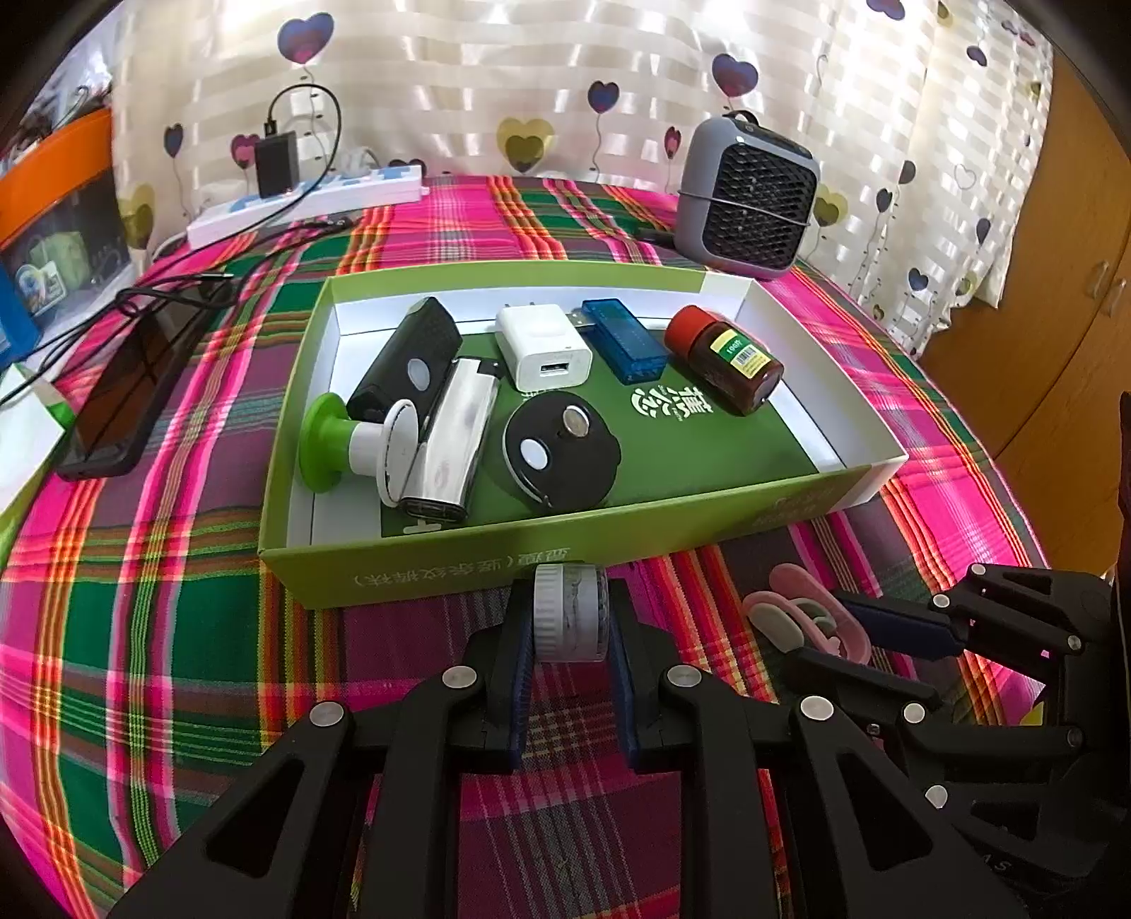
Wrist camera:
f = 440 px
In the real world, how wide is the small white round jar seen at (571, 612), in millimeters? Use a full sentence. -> The true width of the small white round jar seen at (571, 612) is 19 mm.
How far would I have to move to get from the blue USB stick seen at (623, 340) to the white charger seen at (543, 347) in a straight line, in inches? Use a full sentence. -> Going straight from the blue USB stick seen at (623, 340) to the white charger seen at (543, 347) covers 1.7 in.
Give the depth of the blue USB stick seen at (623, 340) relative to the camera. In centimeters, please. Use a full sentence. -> The blue USB stick seen at (623, 340) sits 19.1 cm from the camera.
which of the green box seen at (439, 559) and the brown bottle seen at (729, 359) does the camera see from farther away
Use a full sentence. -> Ranking the green box seen at (439, 559) and the brown bottle seen at (729, 359) by depth, the farther comes out as the brown bottle.
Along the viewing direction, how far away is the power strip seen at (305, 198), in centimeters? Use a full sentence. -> From the viewpoint of this photo, the power strip seen at (305, 198) is 29.1 cm away.
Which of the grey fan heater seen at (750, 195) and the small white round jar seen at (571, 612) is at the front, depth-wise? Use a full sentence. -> Checking the grey fan heater seen at (750, 195) against the small white round jar seen at (571, 612), the one with less depth is the small white round jar.
